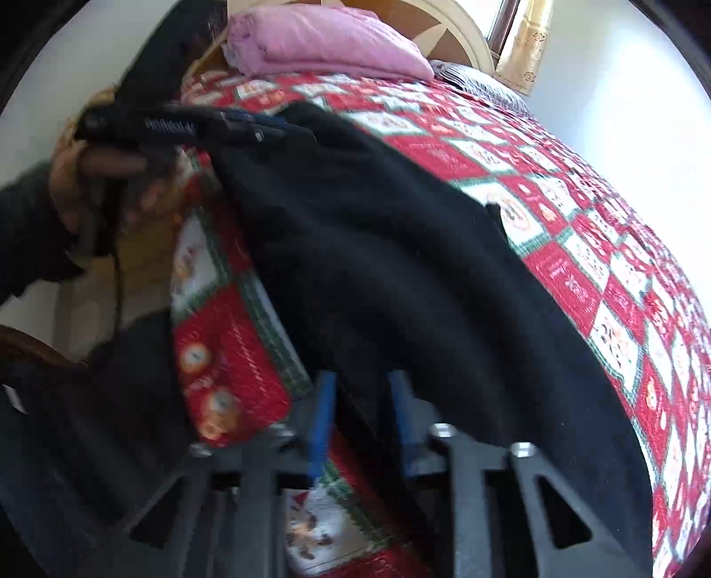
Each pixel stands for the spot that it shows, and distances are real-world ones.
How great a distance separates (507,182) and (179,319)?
0.351 meters

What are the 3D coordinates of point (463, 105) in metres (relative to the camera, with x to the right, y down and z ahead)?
(0.277, -0.527, 0.536)

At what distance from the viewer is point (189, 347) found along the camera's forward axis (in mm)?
155

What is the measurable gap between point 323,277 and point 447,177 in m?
0.168

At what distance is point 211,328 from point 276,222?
0.079 meters

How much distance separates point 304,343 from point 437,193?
5.54 inches

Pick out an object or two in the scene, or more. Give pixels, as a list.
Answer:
- pink folded blanket (324, 45)

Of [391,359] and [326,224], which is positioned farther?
[326,224]

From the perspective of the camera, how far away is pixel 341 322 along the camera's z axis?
13.7 cm

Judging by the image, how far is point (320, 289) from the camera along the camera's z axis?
0.144 metres

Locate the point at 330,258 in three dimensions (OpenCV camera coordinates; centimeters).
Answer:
(-1.5, -2.6, 15.1)

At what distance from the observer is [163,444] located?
4.93 inches

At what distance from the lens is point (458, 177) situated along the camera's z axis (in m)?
0.233

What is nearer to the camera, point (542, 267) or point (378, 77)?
point (542, 267)

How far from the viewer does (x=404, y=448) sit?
68 millimetres

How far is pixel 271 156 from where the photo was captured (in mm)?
195

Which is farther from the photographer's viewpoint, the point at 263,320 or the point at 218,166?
the point at 218,166

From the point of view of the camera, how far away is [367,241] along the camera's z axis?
0.161 m
